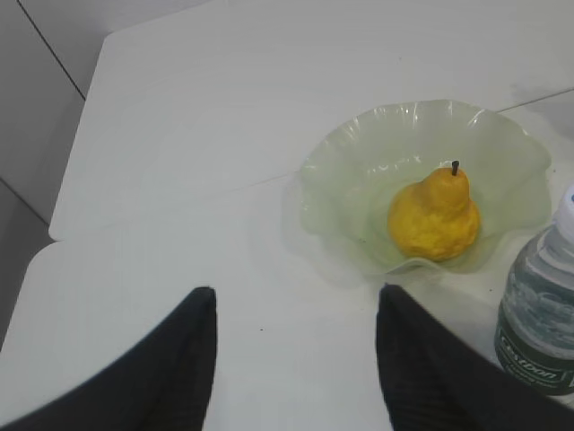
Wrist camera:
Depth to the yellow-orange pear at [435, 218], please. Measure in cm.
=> 35.0 cm.
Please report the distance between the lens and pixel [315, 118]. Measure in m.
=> 0.580 m.
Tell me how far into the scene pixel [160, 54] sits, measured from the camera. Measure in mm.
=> 820 mm.
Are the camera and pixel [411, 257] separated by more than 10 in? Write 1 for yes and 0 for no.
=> 1
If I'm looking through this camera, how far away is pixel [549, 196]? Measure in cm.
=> 35.5 cm.
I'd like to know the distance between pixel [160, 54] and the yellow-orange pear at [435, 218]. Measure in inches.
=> 25.7 in.
